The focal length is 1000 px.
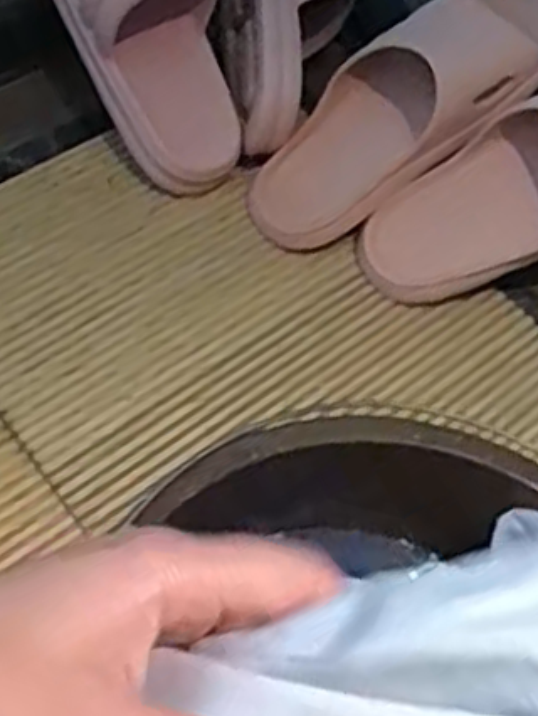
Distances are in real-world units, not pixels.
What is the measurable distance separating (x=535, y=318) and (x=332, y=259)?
5.94 inches

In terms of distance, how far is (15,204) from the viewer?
2.305 ft

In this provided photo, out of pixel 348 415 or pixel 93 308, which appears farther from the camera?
pixel 93 308

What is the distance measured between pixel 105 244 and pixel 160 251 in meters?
0.040

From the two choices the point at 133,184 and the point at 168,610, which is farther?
the point at 133,184

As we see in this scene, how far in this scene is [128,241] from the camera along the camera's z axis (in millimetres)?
702

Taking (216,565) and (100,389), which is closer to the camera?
(216,565)

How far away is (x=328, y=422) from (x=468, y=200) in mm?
299

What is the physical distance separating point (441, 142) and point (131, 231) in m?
0.225

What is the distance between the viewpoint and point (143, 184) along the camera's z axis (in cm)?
73.0

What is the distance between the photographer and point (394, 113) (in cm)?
71.0

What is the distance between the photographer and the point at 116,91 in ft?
2.336

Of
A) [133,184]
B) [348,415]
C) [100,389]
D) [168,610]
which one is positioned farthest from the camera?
[133,184]

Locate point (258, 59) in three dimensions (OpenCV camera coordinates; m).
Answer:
(-0.008, -0.222, 0.734)

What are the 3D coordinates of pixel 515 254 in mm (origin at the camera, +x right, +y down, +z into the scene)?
(164, -70, 690)

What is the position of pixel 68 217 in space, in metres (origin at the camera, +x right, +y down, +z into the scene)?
(-0.144, -0.101, 0.707)

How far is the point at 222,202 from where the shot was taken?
28.80 inches

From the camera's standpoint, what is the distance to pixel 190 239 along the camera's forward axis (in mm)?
714

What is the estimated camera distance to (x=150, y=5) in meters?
0.684

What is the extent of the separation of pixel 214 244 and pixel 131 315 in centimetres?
8.5

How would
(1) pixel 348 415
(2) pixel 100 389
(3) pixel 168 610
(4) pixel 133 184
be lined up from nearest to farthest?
(3) pixel 168 610 → (1) pixel 348 415 → (2) pixel 100 389 → (4) pixel 133 184

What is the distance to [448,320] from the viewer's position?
734 millimetres

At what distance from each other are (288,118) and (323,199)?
6.6 centimetres
